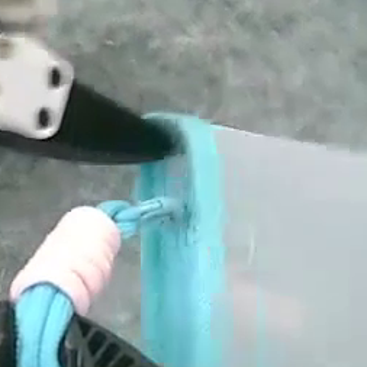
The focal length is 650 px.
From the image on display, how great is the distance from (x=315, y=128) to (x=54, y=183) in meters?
0.128

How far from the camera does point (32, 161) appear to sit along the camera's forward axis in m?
0.285

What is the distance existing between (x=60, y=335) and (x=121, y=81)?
192 mm

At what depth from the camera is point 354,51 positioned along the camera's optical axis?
0.340 metres

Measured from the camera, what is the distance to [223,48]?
31.7cm

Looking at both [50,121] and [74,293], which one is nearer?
[74,293]

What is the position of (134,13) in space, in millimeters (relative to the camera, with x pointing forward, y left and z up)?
(305, 23, 78)

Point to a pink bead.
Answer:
(68,256)

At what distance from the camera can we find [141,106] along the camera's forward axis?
302 mm

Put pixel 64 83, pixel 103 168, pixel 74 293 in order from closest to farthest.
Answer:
pixel 74 293 → pixel 64 83 → pixel 103 168

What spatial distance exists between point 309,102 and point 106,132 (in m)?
0.167

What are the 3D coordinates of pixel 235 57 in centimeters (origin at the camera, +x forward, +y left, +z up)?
(31.8, -2.4, 5.9)

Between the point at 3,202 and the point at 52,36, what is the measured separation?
0.255ft

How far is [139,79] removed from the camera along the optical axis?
0.303 meters

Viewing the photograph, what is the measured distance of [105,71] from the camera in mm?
298

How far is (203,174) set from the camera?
212 millimetres

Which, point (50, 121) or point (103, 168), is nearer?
point (50, 121)

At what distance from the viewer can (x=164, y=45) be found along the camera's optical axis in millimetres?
308
